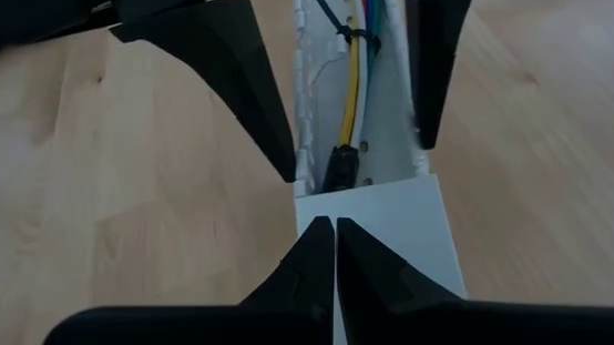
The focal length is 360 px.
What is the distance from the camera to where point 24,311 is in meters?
0.198

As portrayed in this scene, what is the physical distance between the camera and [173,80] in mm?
264

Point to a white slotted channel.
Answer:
(320, 139)

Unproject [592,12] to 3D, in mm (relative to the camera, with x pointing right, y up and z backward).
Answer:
(153, 86, -197)

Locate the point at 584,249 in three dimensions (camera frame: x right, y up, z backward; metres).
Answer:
(0.110, -0.030, -0.145)

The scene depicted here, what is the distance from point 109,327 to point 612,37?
246 mm

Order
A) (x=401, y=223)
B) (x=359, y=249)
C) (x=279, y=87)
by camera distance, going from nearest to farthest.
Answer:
(x=359, y=249)
(x=401, y=223)
(x=279, y=87)

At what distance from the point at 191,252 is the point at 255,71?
4.28 inches

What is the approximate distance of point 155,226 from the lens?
0.203 m

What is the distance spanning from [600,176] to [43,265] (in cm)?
29.5

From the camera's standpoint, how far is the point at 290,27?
0.259 m

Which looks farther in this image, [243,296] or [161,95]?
[161,95]

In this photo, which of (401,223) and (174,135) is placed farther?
(174,135)

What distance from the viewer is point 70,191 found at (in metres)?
0.236

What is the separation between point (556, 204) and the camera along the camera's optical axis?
0.155m

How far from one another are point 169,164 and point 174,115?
4.0 centimetres

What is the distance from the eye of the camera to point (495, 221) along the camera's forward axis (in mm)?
158

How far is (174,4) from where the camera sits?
0.336ft
